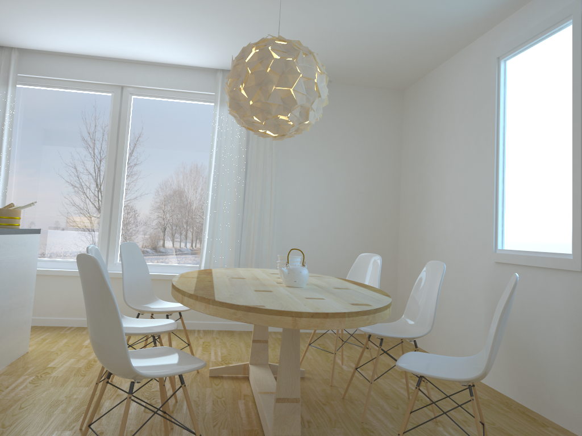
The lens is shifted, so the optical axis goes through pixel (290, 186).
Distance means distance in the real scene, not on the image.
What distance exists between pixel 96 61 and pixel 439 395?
4414 millimetres

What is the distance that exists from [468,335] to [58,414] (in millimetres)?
2937

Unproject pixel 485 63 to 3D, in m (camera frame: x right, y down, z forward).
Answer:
(1.55, -0.97, 4.00)

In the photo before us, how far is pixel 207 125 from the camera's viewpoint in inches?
213

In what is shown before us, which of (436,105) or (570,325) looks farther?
(436,105)

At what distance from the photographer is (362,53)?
4.62m

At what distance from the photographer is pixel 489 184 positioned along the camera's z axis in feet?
12.5

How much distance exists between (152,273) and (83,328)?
0.81 m

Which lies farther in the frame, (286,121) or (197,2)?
(197,2)

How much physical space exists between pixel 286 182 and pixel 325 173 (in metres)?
0.44

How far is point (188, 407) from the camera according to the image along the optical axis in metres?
2.00

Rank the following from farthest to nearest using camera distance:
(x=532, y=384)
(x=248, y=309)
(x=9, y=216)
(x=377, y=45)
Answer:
(x=377, y=45) > (x=9, y=216) > (x=532, y=384) > (x=248, y=309)

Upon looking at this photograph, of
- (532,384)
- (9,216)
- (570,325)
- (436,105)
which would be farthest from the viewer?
(436,105)

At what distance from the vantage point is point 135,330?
2746mm

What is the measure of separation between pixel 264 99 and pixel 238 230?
2547 mm

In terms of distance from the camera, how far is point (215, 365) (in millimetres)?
3780

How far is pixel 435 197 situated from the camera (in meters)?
4.71

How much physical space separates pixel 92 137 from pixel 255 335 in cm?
290

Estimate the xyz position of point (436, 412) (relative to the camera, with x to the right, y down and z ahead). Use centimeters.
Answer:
(87, 136, 302)

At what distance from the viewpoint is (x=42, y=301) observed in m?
4.90

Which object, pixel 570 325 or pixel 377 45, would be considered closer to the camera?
pixel 570 325

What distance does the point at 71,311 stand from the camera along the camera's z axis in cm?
493

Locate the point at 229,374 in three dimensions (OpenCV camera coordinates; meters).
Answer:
(-0.43, 1.32, 3.52)
